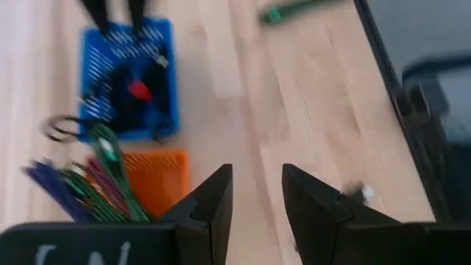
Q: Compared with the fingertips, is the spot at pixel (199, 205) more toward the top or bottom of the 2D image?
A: The spot at pixel (199, 205) is nearer the bottom of the 2D image than the fingertips.
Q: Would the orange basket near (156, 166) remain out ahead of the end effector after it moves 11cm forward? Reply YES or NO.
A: YES.
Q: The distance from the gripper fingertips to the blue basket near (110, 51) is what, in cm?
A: About 32cm straight-line.
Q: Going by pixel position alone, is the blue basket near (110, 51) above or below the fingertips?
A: In the 2D image, the blue basket near (110, 51) is above the fingertips.
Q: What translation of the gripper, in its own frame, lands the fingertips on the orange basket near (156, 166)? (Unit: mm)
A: The gripper should go 108mm left, 79mm down and 159mm forward.
